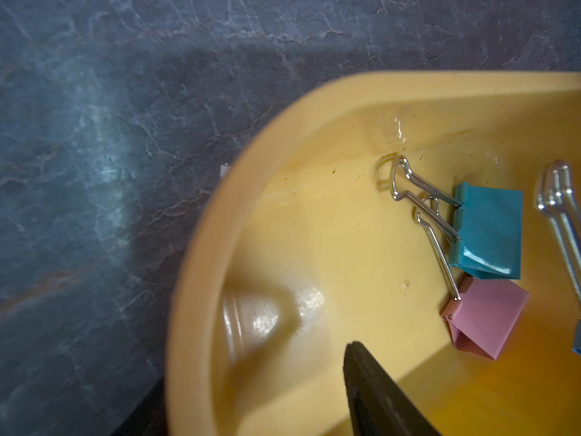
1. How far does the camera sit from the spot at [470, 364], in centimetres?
about 17.2cm
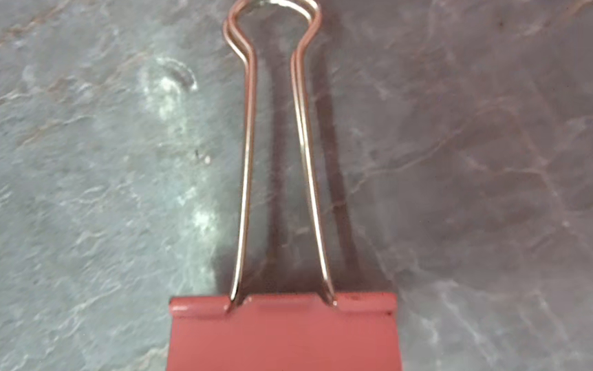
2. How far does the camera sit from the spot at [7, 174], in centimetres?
about 12.6cm
